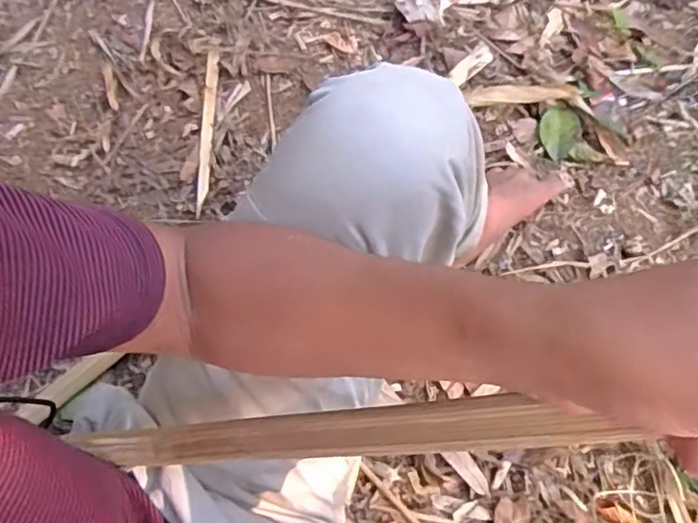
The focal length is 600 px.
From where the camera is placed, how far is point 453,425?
0.934 feet

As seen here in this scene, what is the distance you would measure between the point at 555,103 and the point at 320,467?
0.656m

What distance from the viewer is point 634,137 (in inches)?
33.50

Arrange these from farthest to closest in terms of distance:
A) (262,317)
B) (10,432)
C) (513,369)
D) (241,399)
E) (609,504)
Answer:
(609,504)
(241,399)
(262,317)
(10,432)
(513,369)

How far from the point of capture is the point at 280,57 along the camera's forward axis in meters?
0.931

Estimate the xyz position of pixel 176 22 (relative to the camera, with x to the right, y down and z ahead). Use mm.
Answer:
(-278, -385, 973)

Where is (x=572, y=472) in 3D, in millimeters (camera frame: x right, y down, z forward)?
(252, 238, 664)

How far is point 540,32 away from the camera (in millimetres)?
961

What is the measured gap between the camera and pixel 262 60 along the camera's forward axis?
927 mm

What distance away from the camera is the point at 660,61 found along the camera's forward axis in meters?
0.928

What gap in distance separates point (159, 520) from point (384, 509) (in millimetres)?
311

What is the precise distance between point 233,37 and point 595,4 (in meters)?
0.603

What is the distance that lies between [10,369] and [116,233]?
0.075 metres

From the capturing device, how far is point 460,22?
0.968m

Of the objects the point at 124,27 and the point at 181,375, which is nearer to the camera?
the point at 181,375

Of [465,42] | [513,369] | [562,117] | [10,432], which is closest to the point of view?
[513,369]

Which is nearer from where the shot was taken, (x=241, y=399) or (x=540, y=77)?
(x=241, y=399)

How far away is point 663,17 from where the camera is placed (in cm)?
98.7

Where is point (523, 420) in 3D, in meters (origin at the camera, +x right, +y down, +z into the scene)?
(0.078, 0.071, 0.264)

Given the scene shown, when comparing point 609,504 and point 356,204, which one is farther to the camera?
point 609,504

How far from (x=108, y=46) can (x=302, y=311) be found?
83.5 centimetres

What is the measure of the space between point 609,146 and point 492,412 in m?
0.683

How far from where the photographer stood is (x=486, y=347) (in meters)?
0.237
